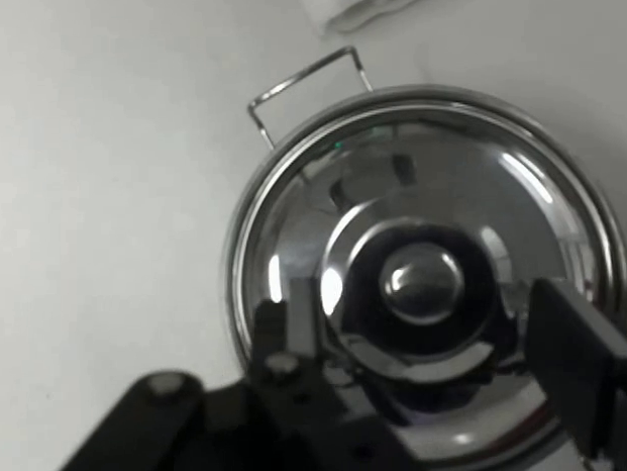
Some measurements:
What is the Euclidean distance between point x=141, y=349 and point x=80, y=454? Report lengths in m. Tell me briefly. The straight-line distance between point x=141, y=349 and point x=80, y=454 is 0.14 meters.
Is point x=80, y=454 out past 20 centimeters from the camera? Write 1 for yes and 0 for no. 0
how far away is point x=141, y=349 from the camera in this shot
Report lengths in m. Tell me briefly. From where the picture was taken, point x=141, y=349 is about 0.23 meters away.
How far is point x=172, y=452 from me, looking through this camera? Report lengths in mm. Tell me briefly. Point x=172, y=452 lies at roughly 100 millimeters from the camera.
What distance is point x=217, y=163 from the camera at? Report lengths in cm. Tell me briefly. The range from the camera to point x=217, y=163 is 24 centimeters.
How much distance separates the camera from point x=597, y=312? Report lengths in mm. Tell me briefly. Point x=597, y=312 lies at roughly 150 millimeters from the camera.
